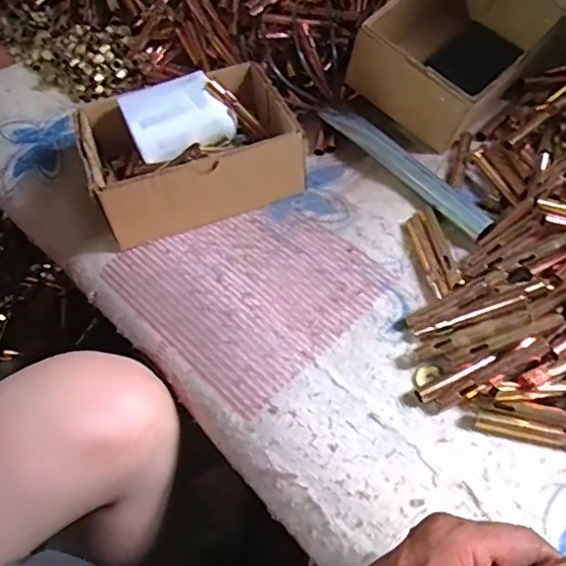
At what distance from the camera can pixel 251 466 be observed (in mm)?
409

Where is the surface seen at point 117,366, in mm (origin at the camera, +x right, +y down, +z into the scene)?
(-125, 63, 449)

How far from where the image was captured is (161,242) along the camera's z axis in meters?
0.52

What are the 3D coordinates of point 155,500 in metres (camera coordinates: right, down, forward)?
(-0.100, 0.171, 0.470)

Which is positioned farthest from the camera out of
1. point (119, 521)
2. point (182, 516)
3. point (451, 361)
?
point (182, 516)

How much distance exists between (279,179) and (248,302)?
0.412ft

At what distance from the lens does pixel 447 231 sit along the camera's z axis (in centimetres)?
51.8

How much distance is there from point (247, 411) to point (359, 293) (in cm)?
13.4

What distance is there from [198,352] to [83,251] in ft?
0.55

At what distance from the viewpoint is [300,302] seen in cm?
47.4

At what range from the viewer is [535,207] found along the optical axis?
46.0 cm

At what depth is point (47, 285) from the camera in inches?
41.54

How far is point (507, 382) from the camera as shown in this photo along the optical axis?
15.49 inches

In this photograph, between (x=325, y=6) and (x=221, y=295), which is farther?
(x=325, y=6)

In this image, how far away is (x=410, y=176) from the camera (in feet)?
1.71

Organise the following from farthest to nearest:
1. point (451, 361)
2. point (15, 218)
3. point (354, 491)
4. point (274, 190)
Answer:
point (15, 218)
point (274, 190)
point (451, 361)
point (354, 491)

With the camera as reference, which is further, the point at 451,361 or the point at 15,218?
the point at 15,218

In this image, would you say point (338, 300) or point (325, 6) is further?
point (325, 6)

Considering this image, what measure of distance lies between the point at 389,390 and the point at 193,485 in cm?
51.7

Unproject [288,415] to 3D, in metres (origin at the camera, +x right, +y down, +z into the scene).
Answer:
(0.004, 0.093, 0.413)

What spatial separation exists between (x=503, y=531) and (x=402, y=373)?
0.16m

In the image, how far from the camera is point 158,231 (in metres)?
0.52

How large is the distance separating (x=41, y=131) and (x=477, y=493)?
53.6 centimetres
